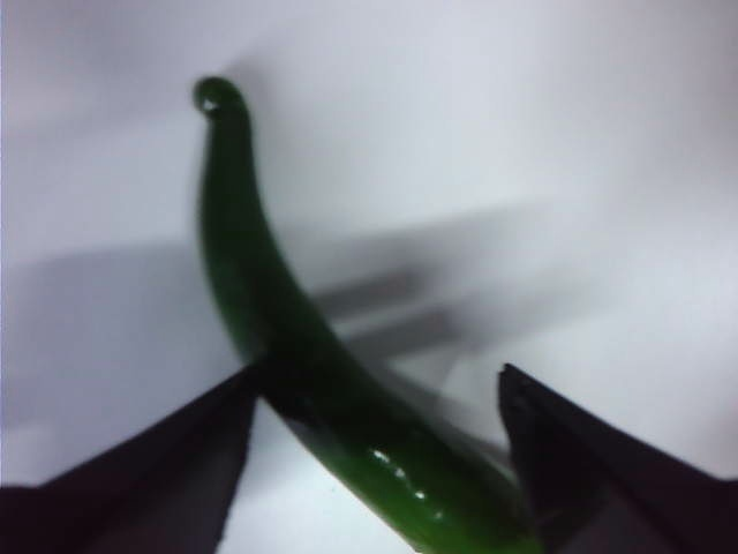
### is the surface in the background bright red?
no, it's whitish grey

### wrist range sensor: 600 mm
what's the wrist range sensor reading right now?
the wrist range sensor reads 600 mm.

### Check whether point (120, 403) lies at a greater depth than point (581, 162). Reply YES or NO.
NO.

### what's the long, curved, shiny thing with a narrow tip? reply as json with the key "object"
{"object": "green chili pepper or cucumber"}

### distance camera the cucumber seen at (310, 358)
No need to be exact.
About 5 inches.

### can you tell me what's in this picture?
a long, shiny green vegetable lies on a pale surface between two dark, blurry gripper fingers, with soft shadows around it.

